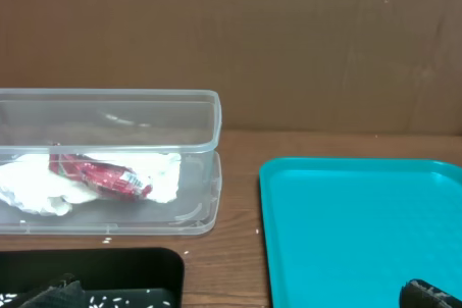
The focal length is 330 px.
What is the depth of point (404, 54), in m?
0.552
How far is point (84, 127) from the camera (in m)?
0.479
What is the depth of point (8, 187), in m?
0.347
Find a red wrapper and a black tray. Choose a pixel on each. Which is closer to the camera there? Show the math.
Red wrapper: pixel (107, 178), depth ≈ 33.8 cm
Black tray: pixel (135, 274), depth ≈ 28.8 cm
Compare the depths: 28.8 < 33.8
Closer to the camera: black tray
